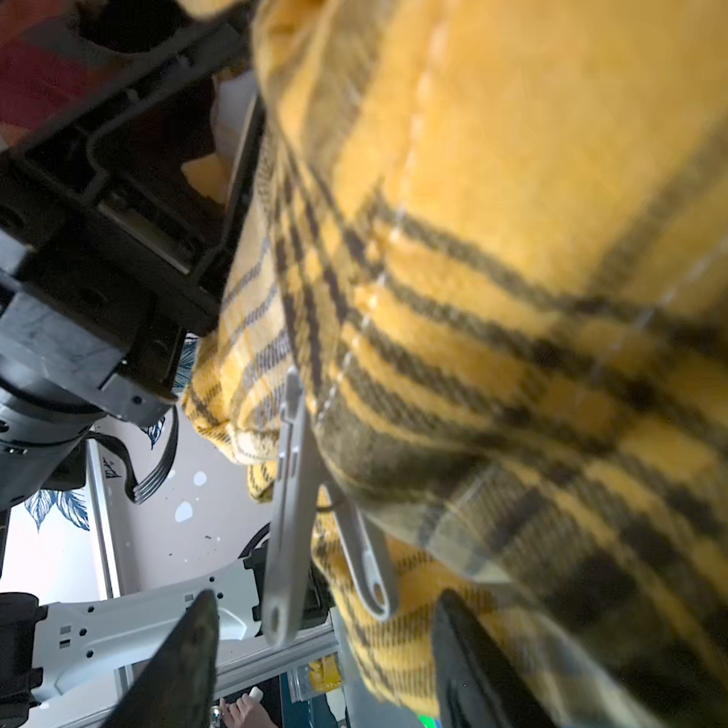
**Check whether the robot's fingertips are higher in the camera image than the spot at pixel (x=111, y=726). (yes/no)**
yes

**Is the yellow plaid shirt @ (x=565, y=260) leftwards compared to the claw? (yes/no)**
no

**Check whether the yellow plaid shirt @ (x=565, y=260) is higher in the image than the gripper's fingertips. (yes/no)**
yes

